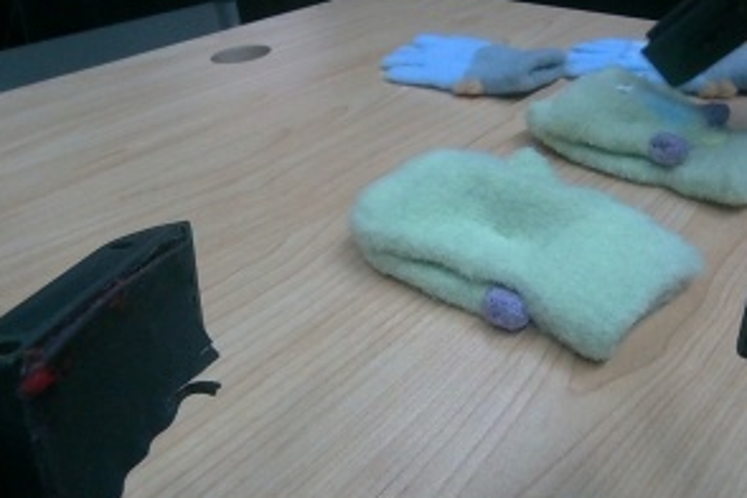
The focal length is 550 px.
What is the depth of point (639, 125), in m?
0.249
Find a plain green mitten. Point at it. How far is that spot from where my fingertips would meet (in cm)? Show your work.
Where the fingertips would meet: pixel (466, 263), depth ≈ 11.4 cm
Plain green mitten: pixel (514, 245), depth ≈ 18.8 cm
Forward = object depth - fingertip depth = 18.8 - 11.4 = 7.4 cm
Right of the fingertips ≈ 2.3 cm
Down from the fingertips ≈ -0.1 cm
Distance = √(forward² + right² + down²) = √(7.4² + 2.3² + (-0.1)²) = 7.7 cm
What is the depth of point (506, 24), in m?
0.481
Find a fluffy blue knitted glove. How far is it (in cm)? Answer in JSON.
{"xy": [466, 67], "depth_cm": 36.2}
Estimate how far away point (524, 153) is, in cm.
23.5
